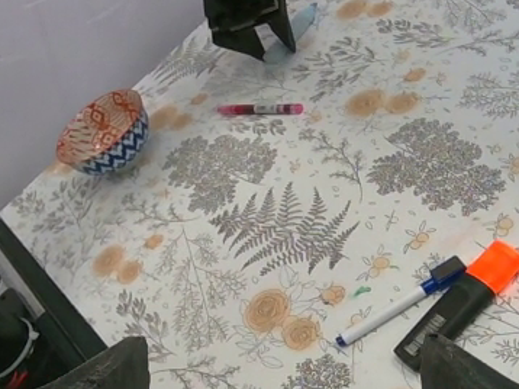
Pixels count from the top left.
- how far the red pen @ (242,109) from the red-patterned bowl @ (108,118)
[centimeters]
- Best guess: 17.6 cm.
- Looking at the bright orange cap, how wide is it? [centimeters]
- Best guess: 2.5 cm.
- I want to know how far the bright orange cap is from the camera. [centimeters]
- Close to 37.9 cm.
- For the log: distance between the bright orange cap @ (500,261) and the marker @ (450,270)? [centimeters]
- 3.4 cm
